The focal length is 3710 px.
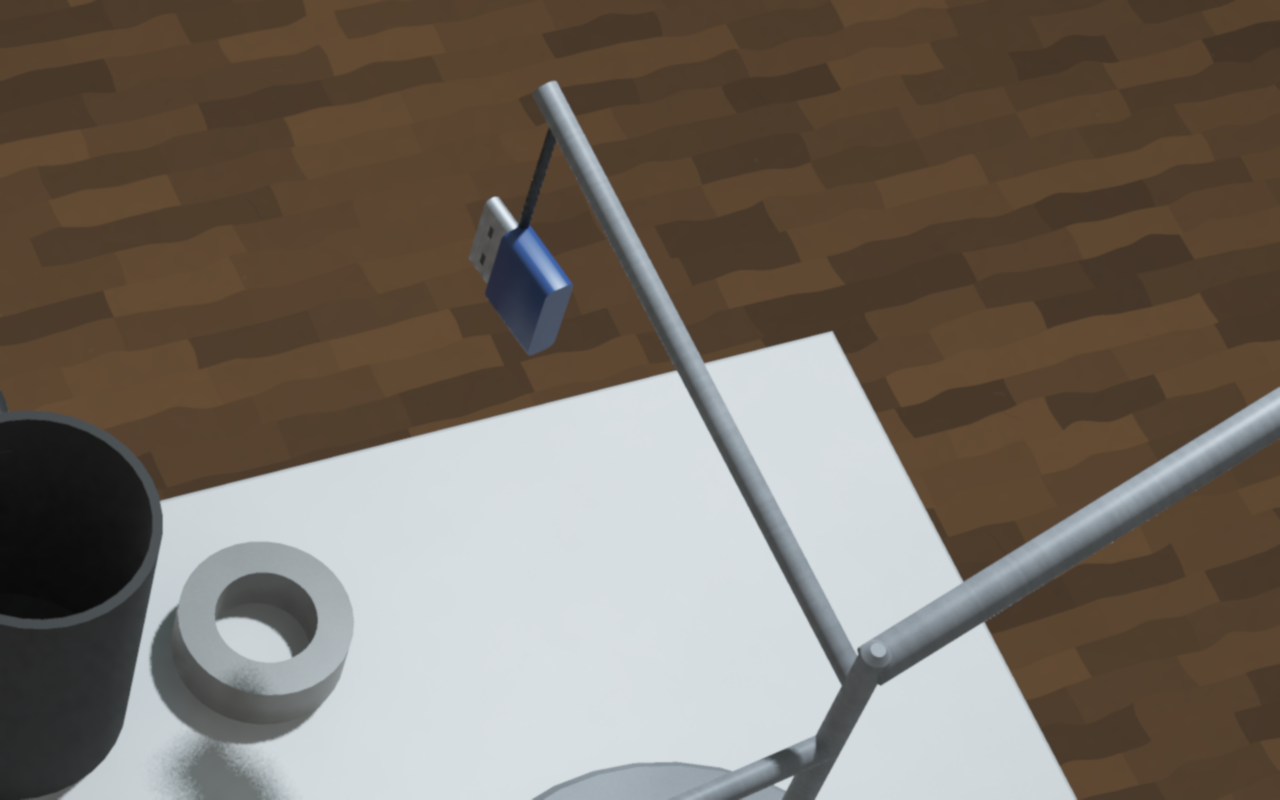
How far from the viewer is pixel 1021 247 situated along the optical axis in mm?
2432

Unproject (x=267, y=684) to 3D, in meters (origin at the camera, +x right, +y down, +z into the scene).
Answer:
(-0.114, 0.087, 1.130)

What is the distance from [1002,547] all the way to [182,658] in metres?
1.213

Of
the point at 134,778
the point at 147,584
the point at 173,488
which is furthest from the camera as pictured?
the point at 173,488

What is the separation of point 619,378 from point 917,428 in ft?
0.629

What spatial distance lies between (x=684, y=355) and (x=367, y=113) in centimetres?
143.4

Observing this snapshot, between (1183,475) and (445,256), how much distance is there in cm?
139.8

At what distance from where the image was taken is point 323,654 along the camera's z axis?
3.741 feet

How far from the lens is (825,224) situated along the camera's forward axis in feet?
7.898

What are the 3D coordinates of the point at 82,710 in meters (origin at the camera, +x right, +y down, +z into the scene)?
(-0.162, 0.090, 1.079)

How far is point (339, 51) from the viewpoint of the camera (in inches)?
94.52

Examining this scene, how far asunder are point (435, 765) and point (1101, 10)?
1.514 meters

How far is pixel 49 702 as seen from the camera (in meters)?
1.065

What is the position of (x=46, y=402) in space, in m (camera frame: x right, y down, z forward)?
(-0.353, 0.001, 2.207)

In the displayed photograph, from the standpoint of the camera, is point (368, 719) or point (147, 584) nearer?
point (147, 584)

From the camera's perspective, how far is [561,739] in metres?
1.164

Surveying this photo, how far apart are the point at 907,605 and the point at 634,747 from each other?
0.366 ft

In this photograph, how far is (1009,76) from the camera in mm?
2512

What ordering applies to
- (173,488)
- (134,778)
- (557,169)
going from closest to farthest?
(134,778) → (173,488) → (557,169)

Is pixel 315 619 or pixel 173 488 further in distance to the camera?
pixel 173 488

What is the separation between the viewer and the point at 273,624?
1.164m

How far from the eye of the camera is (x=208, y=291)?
227.6 cm
